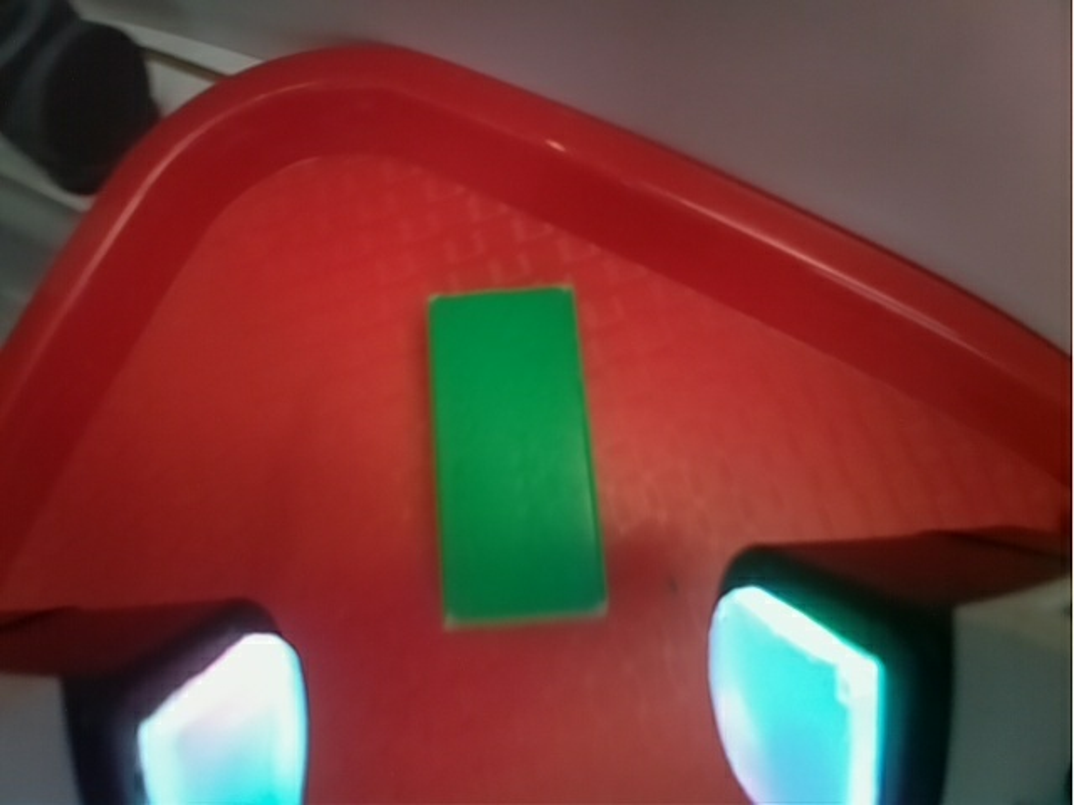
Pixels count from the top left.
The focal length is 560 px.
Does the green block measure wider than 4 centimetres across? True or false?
false
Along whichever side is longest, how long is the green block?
6.0 centimetres
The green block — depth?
9.9 centimetres
